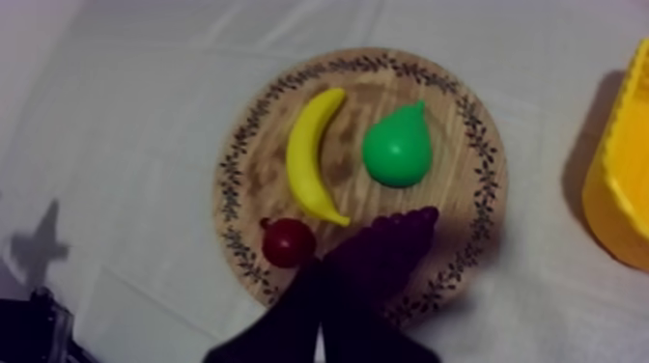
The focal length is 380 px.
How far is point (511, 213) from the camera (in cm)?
33.1
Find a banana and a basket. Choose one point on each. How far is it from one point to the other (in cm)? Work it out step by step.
Banana: at (309, 159), depth ≈ 35.7 cm
Basket: at (629, 183), depth ≈ 30.7 cm
Gap across the image ≈ 33.5 cm
Depth gap = 35.7 − 30.7 = 5.0 cm
Straight-line distance = √(gap across the image² + depth gap²) = √(33.5² + 5.0²) = 33.9 cm
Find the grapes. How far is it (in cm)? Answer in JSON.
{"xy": [386, 246], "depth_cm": 30.2}
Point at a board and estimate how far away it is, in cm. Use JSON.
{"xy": [228, 183], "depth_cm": 39.7}
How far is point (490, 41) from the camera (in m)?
0.39
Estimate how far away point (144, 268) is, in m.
0.40
